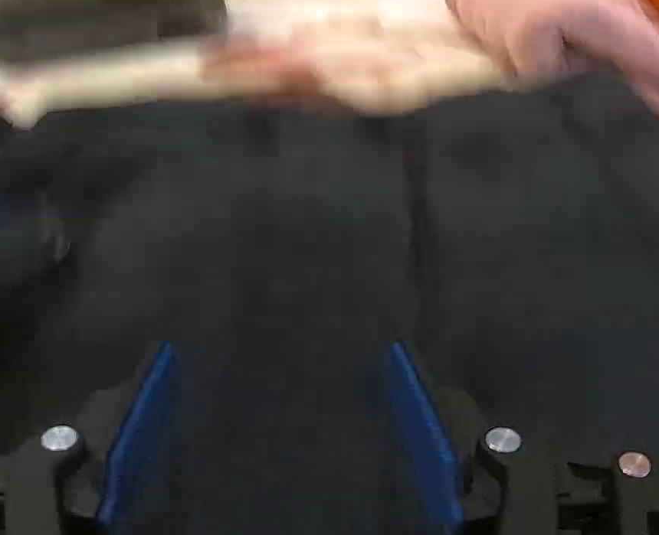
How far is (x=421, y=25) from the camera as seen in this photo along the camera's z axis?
19.77 inches

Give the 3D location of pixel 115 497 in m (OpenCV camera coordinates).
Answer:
(-0.035, 0.040, 0.067)

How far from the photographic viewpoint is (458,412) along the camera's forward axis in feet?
0.30

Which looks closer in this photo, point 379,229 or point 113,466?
point 113,466

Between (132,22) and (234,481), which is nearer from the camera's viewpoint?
(234,481)

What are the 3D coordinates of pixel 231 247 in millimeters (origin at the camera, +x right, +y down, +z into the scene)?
(-38, -8, 182)

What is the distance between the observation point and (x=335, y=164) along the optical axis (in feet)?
0.66

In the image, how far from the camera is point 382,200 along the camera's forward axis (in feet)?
0.63

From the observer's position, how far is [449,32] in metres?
0.48

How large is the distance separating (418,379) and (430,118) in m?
0.15

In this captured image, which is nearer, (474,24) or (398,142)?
(398,142)

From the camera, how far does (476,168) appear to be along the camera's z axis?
203 millimetres

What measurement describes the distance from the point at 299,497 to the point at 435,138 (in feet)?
0.53

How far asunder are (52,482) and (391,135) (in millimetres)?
193

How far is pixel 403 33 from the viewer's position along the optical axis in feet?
1.62

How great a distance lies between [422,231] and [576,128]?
4.21 inches

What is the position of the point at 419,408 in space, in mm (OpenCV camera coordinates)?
(19, 30, 96)

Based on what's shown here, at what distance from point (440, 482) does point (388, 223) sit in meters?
0.12

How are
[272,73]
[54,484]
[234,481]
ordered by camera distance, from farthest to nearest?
[272,73] > [234,481] > [54,484]

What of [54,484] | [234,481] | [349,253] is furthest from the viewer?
[349,253]

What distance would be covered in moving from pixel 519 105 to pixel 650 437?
0.17 m

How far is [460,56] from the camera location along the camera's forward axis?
15.21 inches

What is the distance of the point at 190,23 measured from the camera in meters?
0.45
